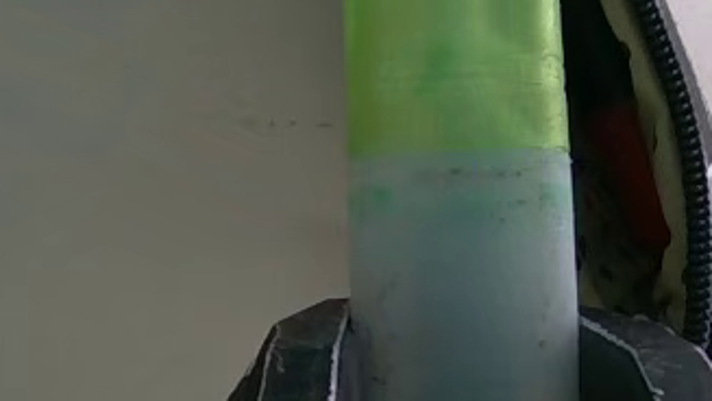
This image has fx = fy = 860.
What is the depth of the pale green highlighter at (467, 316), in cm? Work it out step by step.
Physical span ≈ 2.3 cm
Opposite edges: (354, 321), (576, 312)
Span in pixels = √((576 - 354)² + (321 - 312)²) = 222 px
Distance from the camera = focal length · physical span / span in pixels = 860 · 2.3 / 222 = 8.9 cm
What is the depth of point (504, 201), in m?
0.087
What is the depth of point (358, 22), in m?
0.092
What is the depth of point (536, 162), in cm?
8.9
